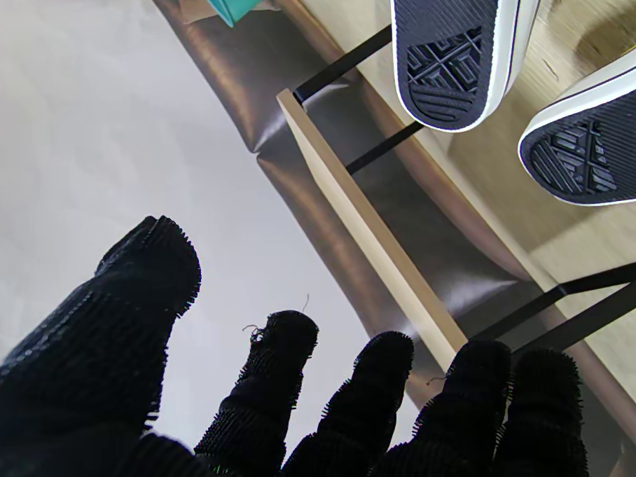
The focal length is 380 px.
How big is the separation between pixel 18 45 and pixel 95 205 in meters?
0.387

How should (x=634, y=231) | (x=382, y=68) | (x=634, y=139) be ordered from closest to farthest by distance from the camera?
(x=634, y=139)
(x=634, y=231)
(x=382, y=68)

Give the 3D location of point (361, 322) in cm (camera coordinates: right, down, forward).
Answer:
(5.9, 11.6, 52.7)

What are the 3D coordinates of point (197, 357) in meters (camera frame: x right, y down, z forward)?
(-0.167, 0.166, 0.519)

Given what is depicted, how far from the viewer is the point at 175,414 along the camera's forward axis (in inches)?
19.42

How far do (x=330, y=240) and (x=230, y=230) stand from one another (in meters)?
0.160

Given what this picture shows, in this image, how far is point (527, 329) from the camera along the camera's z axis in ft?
1.556

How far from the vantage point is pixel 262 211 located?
60.5cm

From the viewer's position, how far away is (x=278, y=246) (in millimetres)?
586

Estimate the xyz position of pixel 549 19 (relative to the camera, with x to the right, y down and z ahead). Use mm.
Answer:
(146, -139, 255)

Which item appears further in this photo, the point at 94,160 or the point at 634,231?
the point at 94,160

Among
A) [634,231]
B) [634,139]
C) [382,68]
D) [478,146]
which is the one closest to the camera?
[634,139]

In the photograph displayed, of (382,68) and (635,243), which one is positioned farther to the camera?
(382,68)

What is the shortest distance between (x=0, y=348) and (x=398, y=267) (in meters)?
0.632

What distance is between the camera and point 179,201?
2.036 ft

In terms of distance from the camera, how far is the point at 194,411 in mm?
492

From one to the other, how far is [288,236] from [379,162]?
17.7cm

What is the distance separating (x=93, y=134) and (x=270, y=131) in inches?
12.46

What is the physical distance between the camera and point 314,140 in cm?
33.0

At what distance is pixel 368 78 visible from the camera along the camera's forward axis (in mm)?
608

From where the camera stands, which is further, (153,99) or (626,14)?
(153,99)

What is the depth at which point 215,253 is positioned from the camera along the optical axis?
59.4 centimetres

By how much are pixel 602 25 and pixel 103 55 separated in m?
0.763
